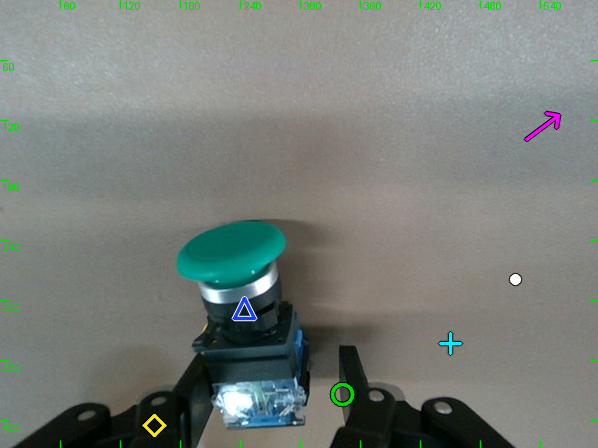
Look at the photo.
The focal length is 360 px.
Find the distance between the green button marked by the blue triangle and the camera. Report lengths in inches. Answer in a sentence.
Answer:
As far as I can tell, the green button marked by the blue triangle is 4.9 in from the camera.
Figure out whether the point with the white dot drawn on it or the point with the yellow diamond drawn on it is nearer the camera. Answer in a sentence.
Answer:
Of the two, the point with the yellow diamond drawn on it and the point with the white dot drawn on it, the one nearest the camera is the point with the yellow diamond drawn on it.
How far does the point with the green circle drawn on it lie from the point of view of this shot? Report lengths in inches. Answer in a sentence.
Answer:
The scene depth at the point with the green circle drawn on it is 5.7 in.
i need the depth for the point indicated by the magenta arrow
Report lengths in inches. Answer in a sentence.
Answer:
The point indicated by the magenta arrow lies at roughly 4.9 in from the camera.
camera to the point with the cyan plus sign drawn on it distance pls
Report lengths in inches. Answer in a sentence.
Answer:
The point with the cyan plus sign drawn on it is at a depth of 6.1 in.
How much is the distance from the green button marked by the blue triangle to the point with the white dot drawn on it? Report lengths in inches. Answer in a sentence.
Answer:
In the real scene, the green button marked by the blue triangle and the point with the white dot drawn on it are separated by 4.2 in, point to point.
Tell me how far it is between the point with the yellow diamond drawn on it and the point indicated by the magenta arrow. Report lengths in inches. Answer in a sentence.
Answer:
The distance from the point with the yellow diamond drawn on it to the point indicated by the magenta arrow is 6.4 in.
